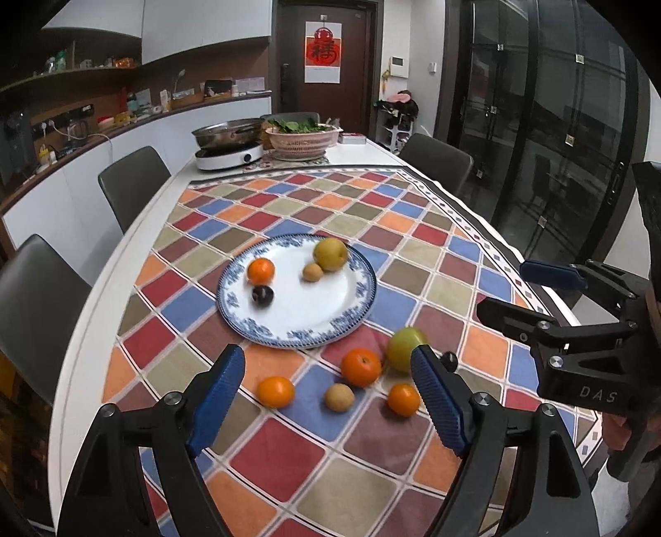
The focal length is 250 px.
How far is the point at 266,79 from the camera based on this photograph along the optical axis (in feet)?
5.089

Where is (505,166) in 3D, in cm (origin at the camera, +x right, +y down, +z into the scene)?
(112.3, -72.3, 119.7)

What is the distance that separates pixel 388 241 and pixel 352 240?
6.6 cm

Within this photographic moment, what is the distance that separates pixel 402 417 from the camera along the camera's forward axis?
22.1 centimetres

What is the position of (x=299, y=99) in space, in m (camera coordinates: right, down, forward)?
(-0.259, -1.675, 1.900)

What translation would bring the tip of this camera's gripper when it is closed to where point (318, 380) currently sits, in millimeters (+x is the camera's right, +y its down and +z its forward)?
(-9, 70, 122)

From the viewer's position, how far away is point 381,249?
425 millimetres

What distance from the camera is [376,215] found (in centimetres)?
51.8

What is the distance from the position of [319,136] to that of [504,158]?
127.9 cm

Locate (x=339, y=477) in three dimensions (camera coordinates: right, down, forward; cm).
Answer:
(1.1, 17.6, 17.8)

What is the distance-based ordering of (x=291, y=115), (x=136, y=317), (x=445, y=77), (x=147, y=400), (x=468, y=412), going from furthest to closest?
1. (x=445, y=77)
2. (x=291, y=115)
3. (x=136, y=317)
4. (x=147, y=400)
5. (x=468, y=412)

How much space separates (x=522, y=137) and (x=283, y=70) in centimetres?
197.7

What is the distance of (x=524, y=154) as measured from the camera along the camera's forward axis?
3.235 feet

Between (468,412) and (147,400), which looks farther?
(147,400)

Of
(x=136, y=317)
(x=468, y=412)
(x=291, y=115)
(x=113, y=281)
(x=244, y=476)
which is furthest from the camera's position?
(x=291, y=115)

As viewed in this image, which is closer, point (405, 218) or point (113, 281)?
point (113, 281)

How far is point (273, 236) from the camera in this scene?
44.8 centimetres

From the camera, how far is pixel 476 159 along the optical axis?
1.463m

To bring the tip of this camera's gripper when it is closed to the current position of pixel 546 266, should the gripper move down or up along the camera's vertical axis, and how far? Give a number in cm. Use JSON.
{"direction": "up", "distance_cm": 4.6}

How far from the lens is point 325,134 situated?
721 millimetres

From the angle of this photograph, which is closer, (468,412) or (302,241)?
(468,412)

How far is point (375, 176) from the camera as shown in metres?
0.702

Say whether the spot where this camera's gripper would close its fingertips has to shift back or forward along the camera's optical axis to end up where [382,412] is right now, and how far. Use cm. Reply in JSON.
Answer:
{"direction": "forward", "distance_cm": 9.6}

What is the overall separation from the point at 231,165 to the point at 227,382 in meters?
0.792

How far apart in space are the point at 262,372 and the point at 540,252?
151.2cm

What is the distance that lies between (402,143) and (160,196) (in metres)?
1.963

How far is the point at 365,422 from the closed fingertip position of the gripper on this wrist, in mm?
141
